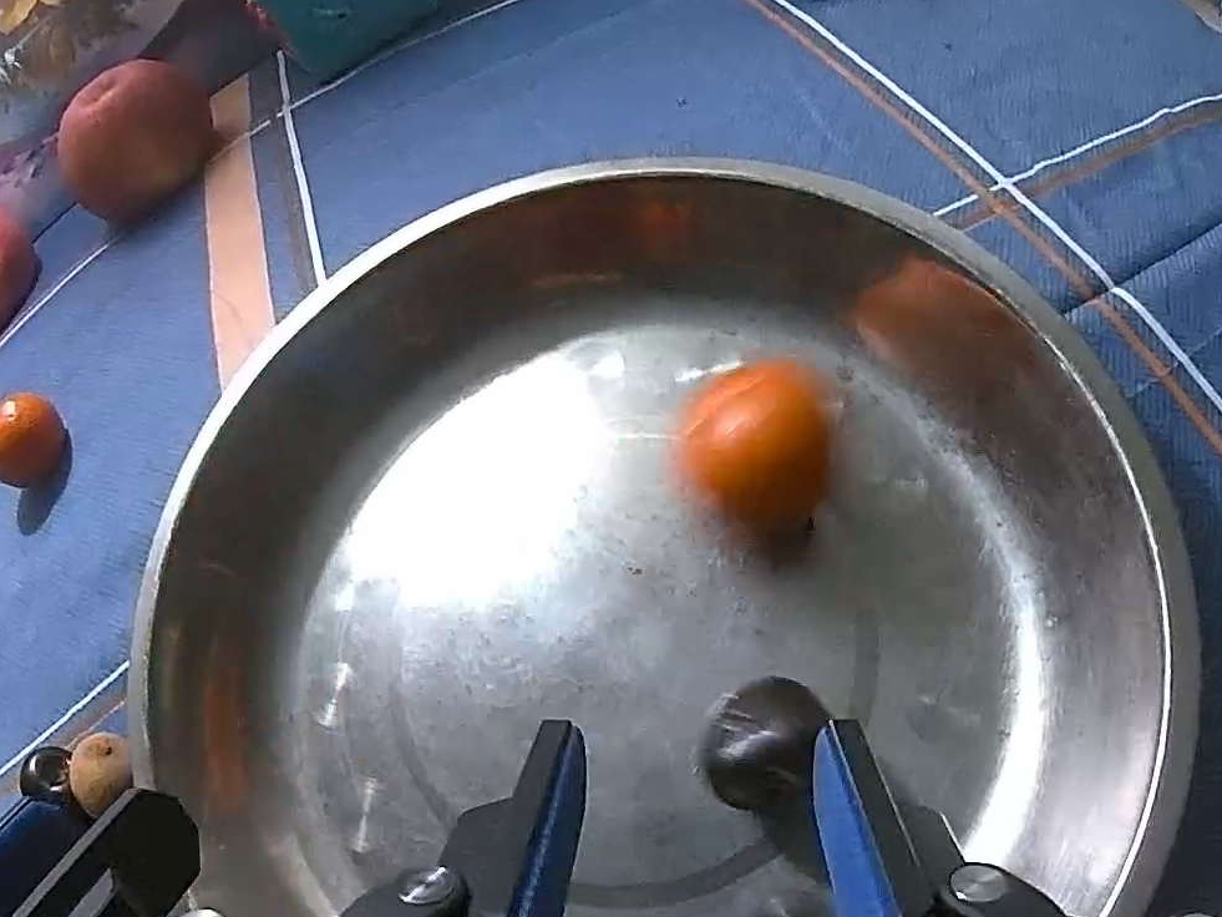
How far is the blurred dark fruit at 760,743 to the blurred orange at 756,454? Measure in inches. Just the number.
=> 2.3
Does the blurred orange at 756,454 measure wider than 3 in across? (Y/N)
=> N.
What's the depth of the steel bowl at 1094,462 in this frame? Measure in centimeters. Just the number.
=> 13.9
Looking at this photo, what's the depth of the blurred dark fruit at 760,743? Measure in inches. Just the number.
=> 5.7
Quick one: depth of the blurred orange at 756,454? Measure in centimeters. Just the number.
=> 15.2
